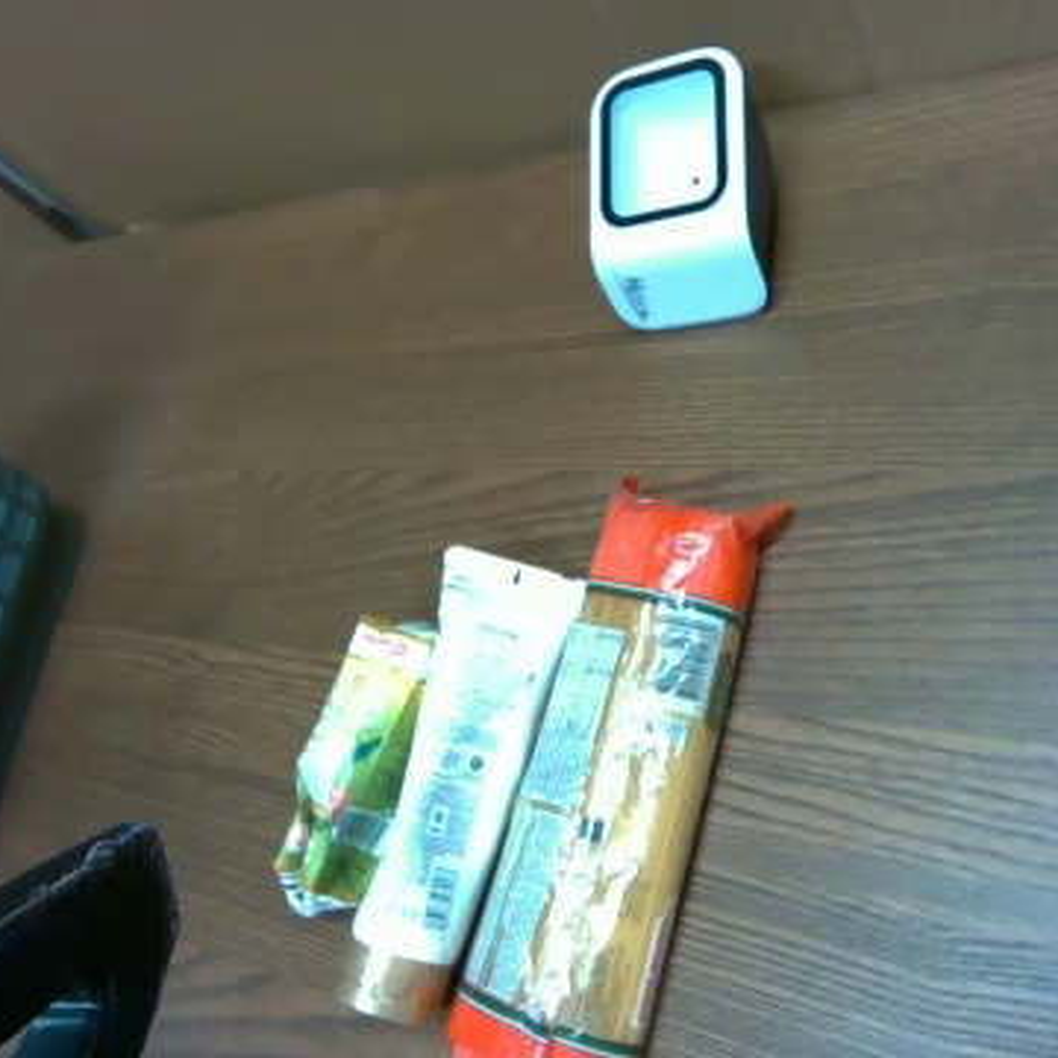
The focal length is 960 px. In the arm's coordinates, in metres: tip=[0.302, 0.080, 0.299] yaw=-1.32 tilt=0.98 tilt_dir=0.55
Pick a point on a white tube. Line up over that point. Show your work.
White tube: at (509, 603)
Where the gripper would land: (968, 984)
Error right in the picture ≈ -0.188 m
Error up in the picture ≈ 0.168 m
Picture right, in the arm's axes = (cos(yaw), sin(yaw)) = (cos(-1.32), sin(-1.32)) = (0.248, -0.969)
Picture up, in the arm's axes = (-sin(yaw), cos(yaw)) = (0.969, 0.248)
Move = error right × picture right + error up × picture up = -0.188 × (0.248, -0.969) + 0.168 × (0.969, 0.248) = (0.116, 0.224) m
Target = tip + move = (0.302, 0.080) + (0.116, 0.224) = (0.418, 0.304) m
Distance to move = √(0.116² + 0.224²) = 0.252 m
Already lined up (within 0.02 m)? 0.252 ≥ 0.02, so no
